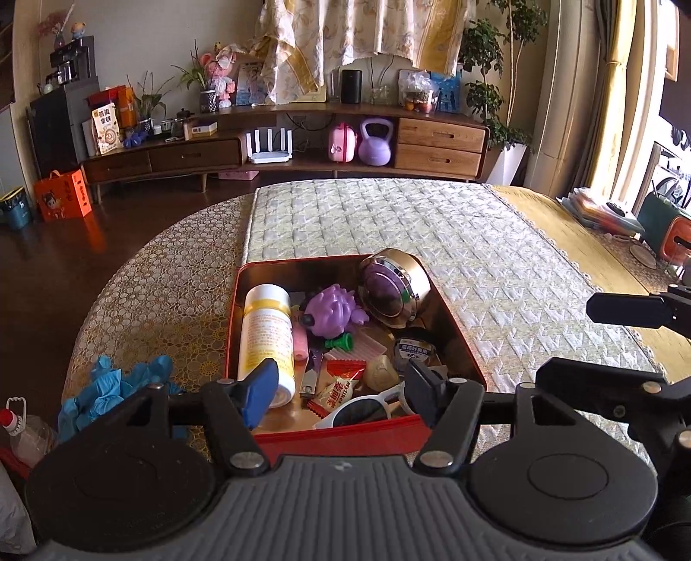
Input: does the red tin at (346, 439) exceed 10 centimetres in distance from the camera
Output: yes
Input: Pick the farther one: the spot at (153, 396) or the spot at (309, 15).
Output: The spot at (309, 15) is the more distant one.
Input: Does the spot at (506, 225) fall at a range of less than 80 centimetres from the camera?
Output: yes
Input: What's the length of the vector from the spot at (506, 225) to the red tin at (346, 439)?
Output: They're about 50.7 centimetres apart.
Input: How far is the spot at (602, 210) from the spot at (226, 45)?
Output: 196.5 centimetres
Input: Report the point-to-point distance between the spot at (409, 105) and the spot at (309, 15).
Output: Just about 77.7 centimetres.
